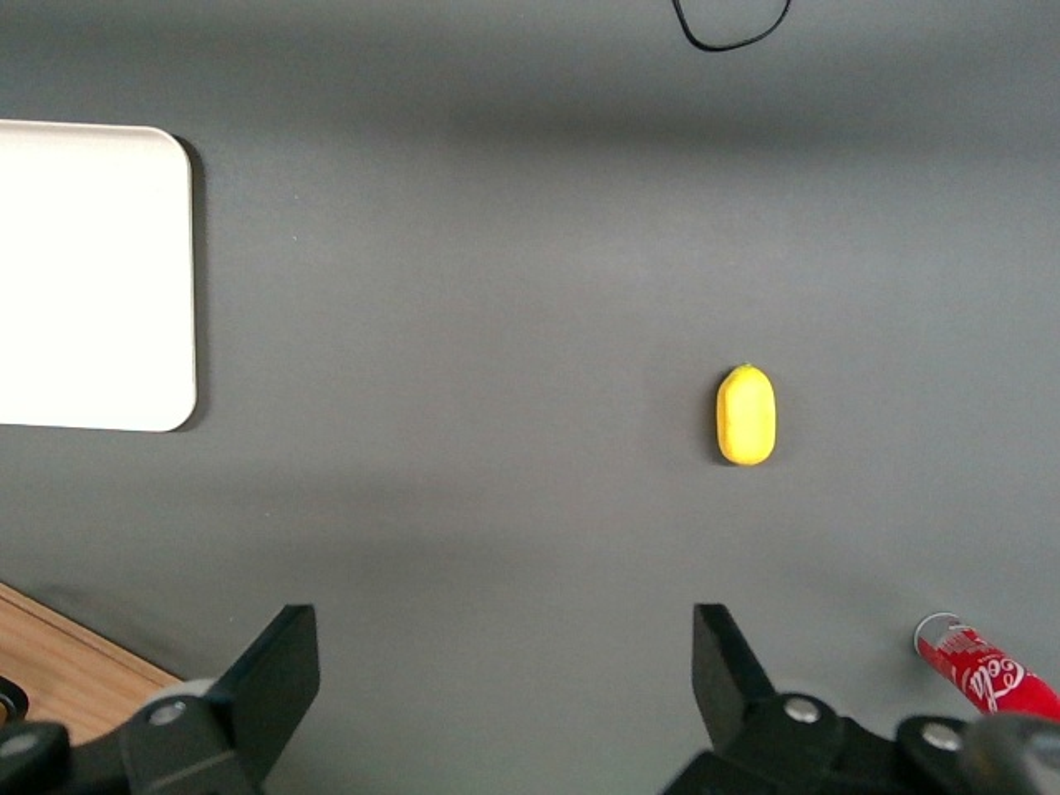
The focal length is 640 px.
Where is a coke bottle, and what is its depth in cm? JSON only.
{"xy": [981, 669], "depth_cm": 53.2}
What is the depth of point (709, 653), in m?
0.121
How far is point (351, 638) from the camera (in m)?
0.611
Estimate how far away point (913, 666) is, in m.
0.615
